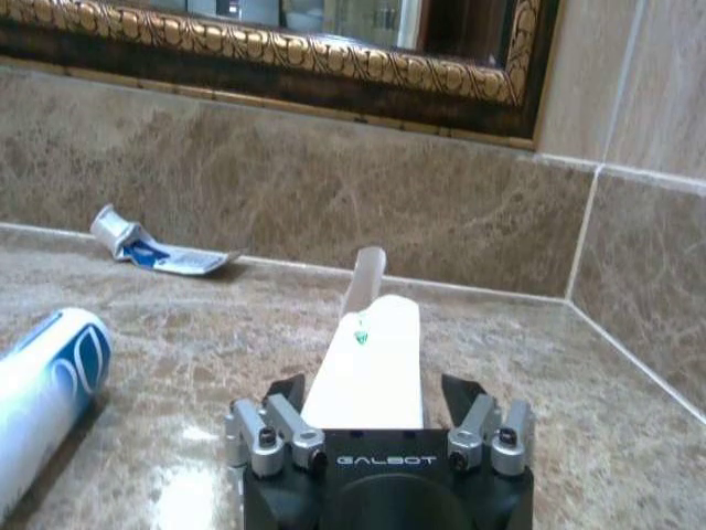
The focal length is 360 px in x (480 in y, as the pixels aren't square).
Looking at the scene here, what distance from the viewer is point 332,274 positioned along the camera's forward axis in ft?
1.306

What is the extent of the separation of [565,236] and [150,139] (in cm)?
46.4

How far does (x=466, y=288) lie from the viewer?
41.9 cm

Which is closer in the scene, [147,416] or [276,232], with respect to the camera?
[147,416]

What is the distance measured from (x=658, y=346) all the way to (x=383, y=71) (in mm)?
307

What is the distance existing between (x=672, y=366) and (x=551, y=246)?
0.496 feet

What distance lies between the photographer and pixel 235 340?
0.267 metres

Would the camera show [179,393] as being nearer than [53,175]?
Yes

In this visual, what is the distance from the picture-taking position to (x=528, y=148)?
0.395 metres

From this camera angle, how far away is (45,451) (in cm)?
15.3

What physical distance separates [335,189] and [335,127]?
4.8 centimetres

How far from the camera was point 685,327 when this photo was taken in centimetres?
28.2

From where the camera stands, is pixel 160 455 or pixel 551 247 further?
pixel 551 247

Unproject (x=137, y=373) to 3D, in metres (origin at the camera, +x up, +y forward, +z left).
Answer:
(-0.047, 0.223, 0.136)

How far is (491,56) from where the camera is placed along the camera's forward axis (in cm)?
37.2

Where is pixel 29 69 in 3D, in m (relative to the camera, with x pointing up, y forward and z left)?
(0.152, 0.358, 0.326)

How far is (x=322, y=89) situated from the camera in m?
0.366
